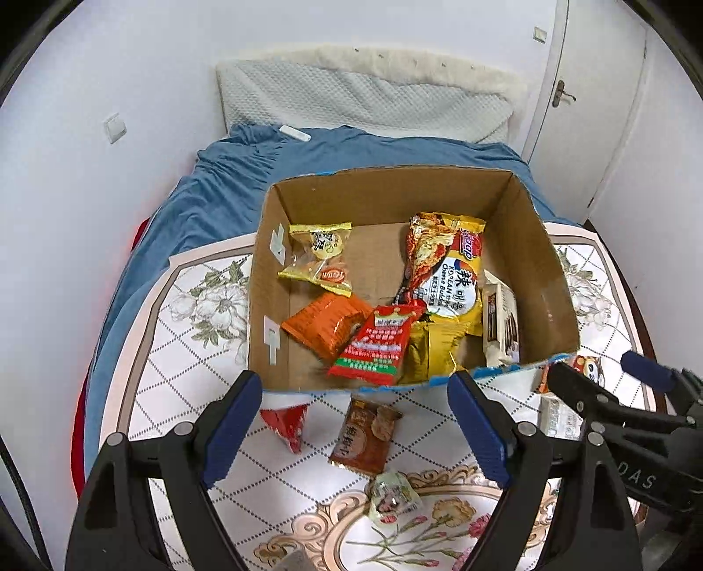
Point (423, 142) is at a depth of one hundred four centimetres.
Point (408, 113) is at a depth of one hundred four centimetres.
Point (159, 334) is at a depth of thirty-one centimetres.
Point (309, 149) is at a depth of ninety-eight centimetres.
